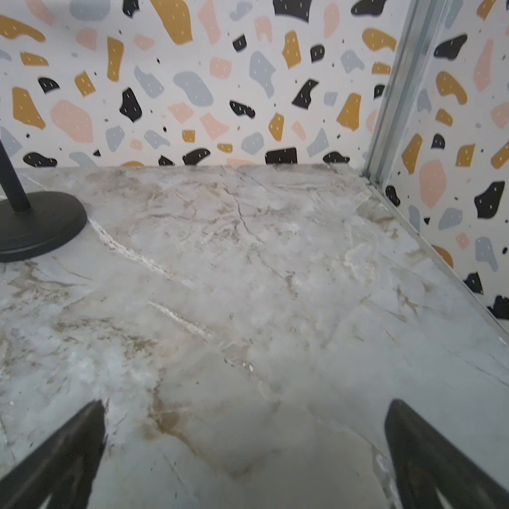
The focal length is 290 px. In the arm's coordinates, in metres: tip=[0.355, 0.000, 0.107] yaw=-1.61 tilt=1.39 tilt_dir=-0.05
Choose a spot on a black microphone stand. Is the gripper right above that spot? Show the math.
Black microphone stand: at (25, 229)
Where the gripper would land: (238, 504)
Error right in the picture ≈ -0.224 m
Error up in the picture ≈ 0.209 m
Picture right, in the arm's axes = (cos(yaw), sin(yaw)) = (cos(-1.61), sin(-1.61)) = (-0.039, -0.999)
Picture up, in the arm's axes = (-sin(yaw), cos(yaw)) = (0.999, -0.039)
Move = error right * picture right + error up * picture up = -0.224 * (-0.039, -0.999) + 0.209 * (0.999, -0.039) = (0.218, 0.216) m
New position = tip + move = (0.355, 0.000) + (0.218, 0.216) = (0.573, 0.216) m
Distance to move = sqrt(0.218^2 + 0.216^2) = 0.307 m
Lined up (within 0.02 m)? 0.307 >= 0.02, so no
